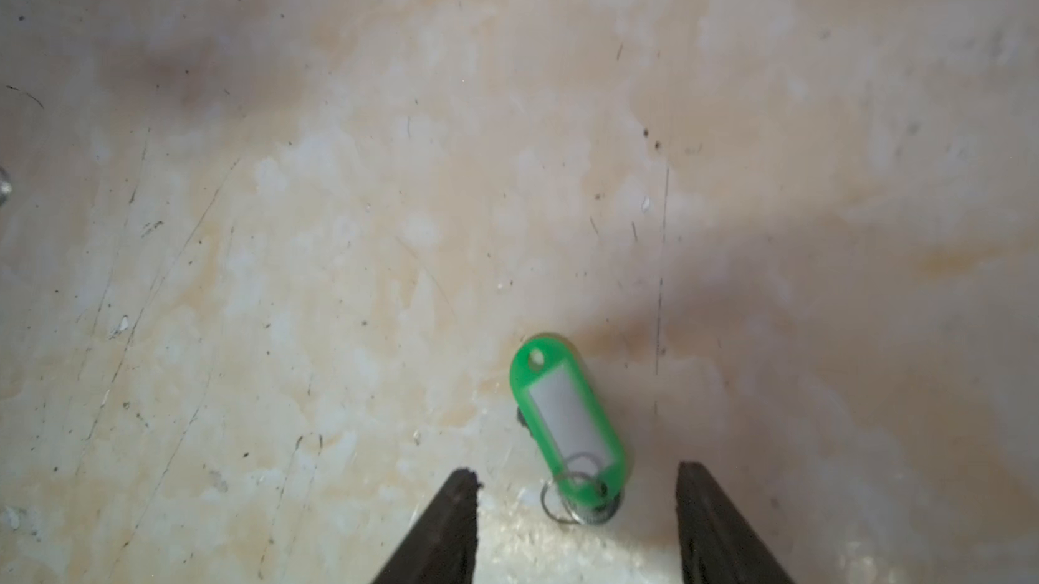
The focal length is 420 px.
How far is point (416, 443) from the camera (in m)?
0.15
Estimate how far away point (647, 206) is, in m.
0.13
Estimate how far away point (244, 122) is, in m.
0.19
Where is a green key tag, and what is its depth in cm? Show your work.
Pixel: (569, 414)
Edges: (534, 439), (608, 418)
Apparent size = √((608 − 534)² + (439 − 418)²) = 77 px
Real size ≈ 2.5 cm
Distance from the camera = focal length × real size ÷ apparent size = 420 × 2.5 ÷ 77 = 13.6 cm
